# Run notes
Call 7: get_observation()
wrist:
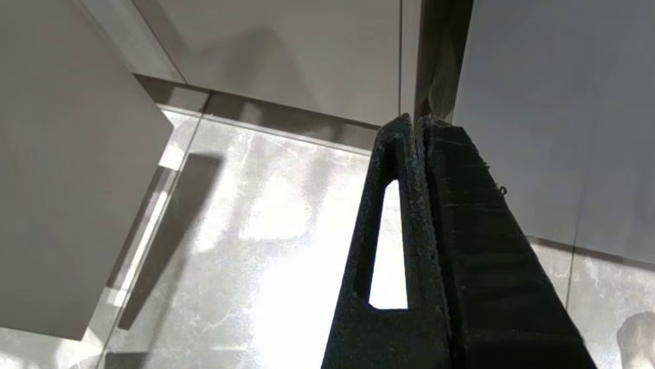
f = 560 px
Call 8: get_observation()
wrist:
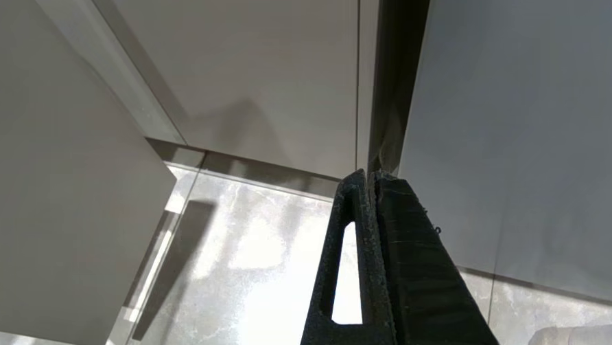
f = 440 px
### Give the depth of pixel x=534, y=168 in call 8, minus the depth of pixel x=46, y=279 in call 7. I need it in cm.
-20.2

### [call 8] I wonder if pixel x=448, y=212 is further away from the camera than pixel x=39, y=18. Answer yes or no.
Yes.

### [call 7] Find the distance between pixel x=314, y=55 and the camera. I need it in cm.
63.0

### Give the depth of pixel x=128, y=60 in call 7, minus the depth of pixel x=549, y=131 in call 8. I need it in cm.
41.2

